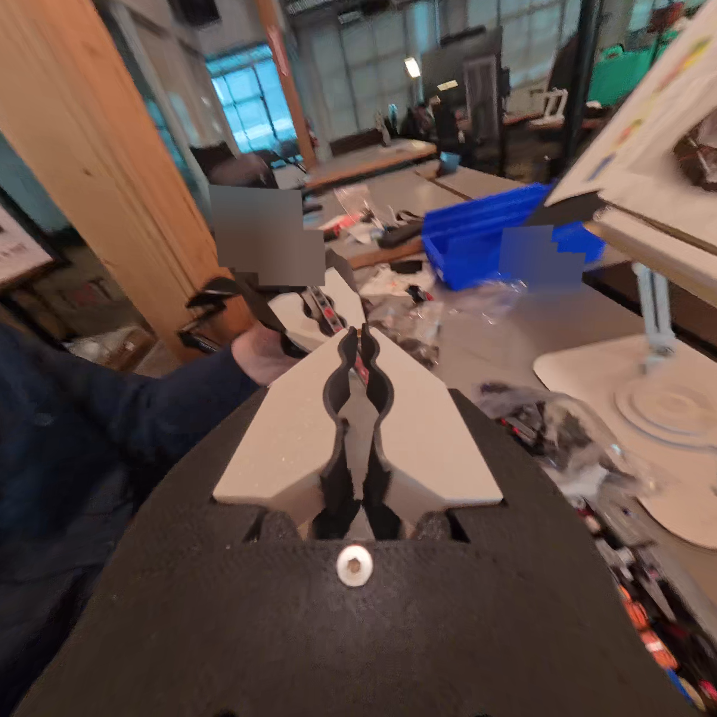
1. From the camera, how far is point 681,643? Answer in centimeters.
That's 16.2 centimeters.
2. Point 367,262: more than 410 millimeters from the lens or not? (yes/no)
yes
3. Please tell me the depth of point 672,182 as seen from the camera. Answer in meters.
It's 0.225 meters away.
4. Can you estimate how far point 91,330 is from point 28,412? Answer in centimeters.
Approximately 302.8 centimeters.
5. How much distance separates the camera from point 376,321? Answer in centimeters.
51.0 centimeters.
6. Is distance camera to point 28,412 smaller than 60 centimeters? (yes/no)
yes
